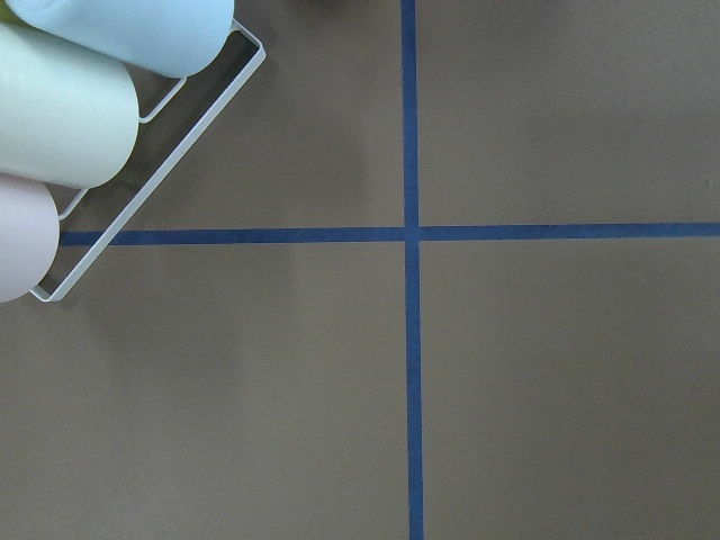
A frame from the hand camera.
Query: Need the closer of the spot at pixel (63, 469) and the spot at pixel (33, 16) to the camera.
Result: The spot at pixel (33, 16).
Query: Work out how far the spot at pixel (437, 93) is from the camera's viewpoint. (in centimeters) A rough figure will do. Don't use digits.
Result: Thirty-six centimetres.
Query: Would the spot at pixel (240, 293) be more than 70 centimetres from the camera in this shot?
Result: Nope.
